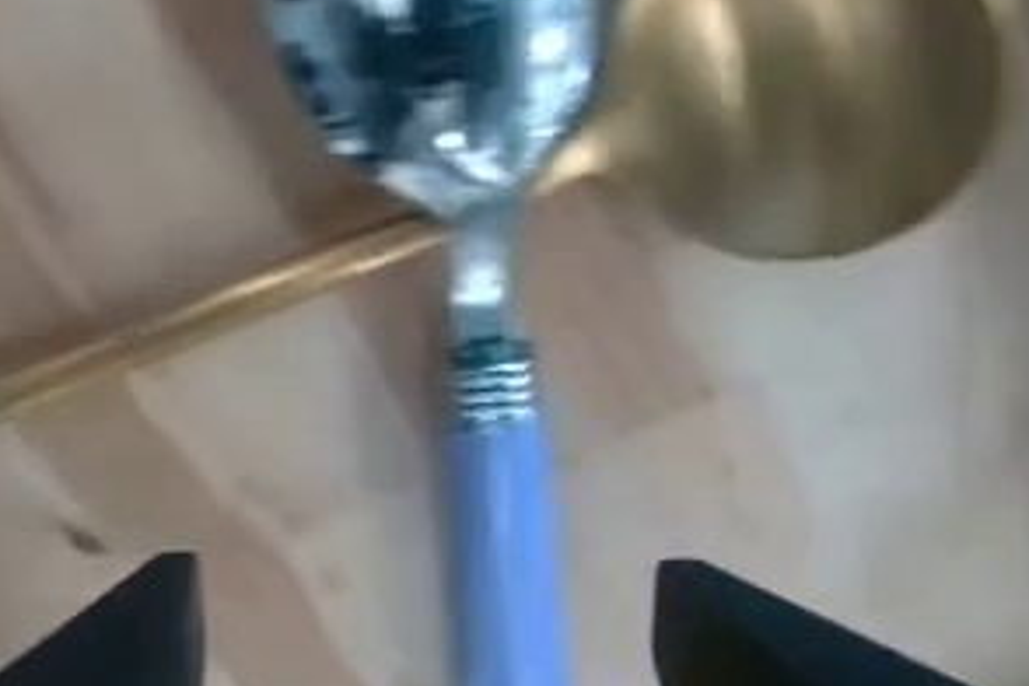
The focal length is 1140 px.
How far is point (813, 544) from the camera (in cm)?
16.9
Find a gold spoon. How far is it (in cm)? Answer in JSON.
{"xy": [813, 71], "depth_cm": 12.1}
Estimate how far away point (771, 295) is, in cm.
14.4
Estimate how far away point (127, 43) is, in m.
0.120
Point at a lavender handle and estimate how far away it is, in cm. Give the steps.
Location: (512, 628)
Endpoints: (453, 584), (561, 577)
Apparent size = √((561 − 453)² + (584 − 577)²) = 108 px
Actual size ≈ 1.5 cm
Depth = focal length × actual size ÷ apparent size = 1140 × 1.5 ÷ 108 = 15.8 cm
